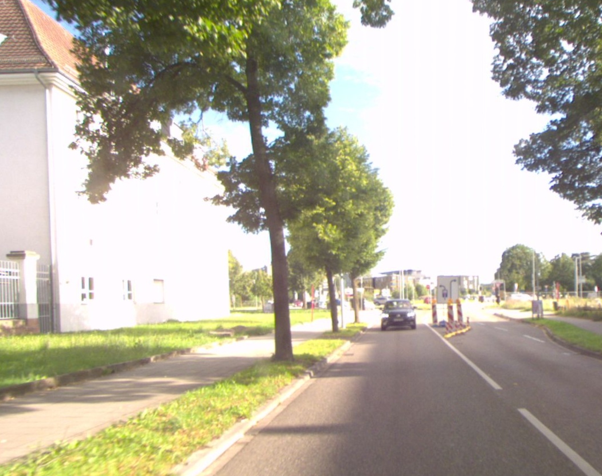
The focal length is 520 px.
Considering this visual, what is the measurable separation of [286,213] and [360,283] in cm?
2270

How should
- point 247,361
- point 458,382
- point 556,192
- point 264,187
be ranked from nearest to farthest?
point 458,382 → point 556,192 → point 264,187 → point 247,361

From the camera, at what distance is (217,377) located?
11.4 meters

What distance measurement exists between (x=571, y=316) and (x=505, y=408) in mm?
29111

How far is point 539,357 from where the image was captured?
1404 centimetres

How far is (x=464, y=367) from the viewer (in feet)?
39.1

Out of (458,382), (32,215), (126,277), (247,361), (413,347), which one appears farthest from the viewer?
(126,277)

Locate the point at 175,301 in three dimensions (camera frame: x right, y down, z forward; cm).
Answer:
(-806, 443, 3675)

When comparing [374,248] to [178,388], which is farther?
[374,248]

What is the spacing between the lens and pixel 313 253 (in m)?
21.4

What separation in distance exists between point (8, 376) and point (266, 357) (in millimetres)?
6121

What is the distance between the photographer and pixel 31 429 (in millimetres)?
7323

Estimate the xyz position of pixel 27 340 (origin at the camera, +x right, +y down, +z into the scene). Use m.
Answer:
(-9.82, 3.94, 20.96)

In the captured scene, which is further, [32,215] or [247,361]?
[32,215]

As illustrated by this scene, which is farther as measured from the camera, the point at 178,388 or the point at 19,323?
the point at 19,323

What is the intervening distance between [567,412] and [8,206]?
25647mm

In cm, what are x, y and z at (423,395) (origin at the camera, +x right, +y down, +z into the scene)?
(220, 278, 874)

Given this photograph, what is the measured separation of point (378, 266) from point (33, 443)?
26650 mm

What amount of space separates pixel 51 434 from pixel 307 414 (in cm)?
330

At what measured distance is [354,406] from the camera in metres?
7.99

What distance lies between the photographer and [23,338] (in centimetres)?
2170

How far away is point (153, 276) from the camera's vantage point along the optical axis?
34184 millimetres

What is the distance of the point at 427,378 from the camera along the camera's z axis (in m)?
10.6
